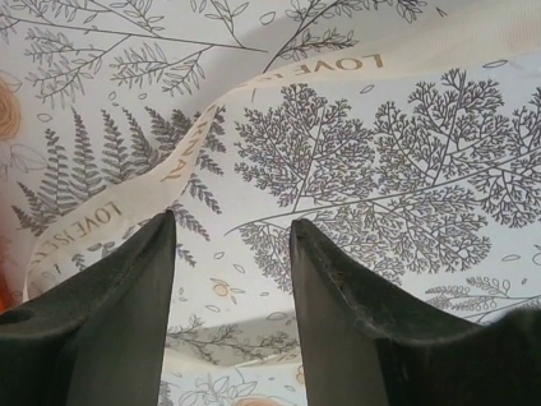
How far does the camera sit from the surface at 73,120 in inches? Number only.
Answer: 9.7
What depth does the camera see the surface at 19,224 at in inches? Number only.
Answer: 11.6
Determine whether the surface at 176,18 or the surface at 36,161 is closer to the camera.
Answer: surface at 176,18
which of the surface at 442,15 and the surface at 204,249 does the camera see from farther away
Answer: surface at 204,249
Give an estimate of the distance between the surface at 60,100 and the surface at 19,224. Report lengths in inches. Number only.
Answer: 3.7
